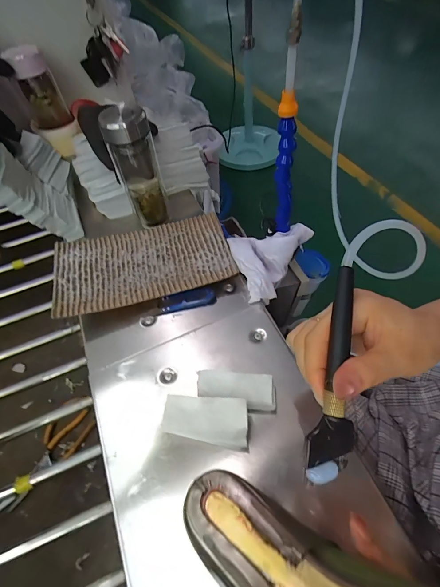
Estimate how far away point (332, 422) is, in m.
0.199
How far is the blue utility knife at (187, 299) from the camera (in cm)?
43.4
